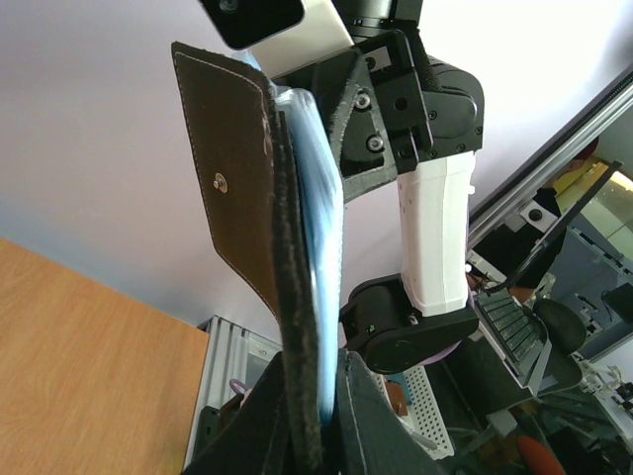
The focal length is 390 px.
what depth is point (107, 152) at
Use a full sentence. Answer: The picture puts point (107, 152) at a depth of 62.3 centimeters.
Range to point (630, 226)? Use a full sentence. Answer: Point (630, 226) appears at a camera distance of 326.4 centimeters.
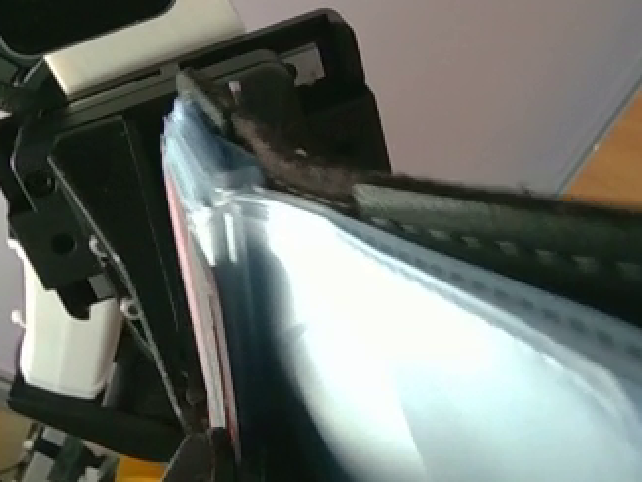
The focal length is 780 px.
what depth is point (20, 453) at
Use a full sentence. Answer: The picture puts point (20, 453) at a depth of 101.5 centimeters.
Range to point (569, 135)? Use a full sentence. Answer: Point (569, 135) appears at a camera distance of 93.3 centimeters.
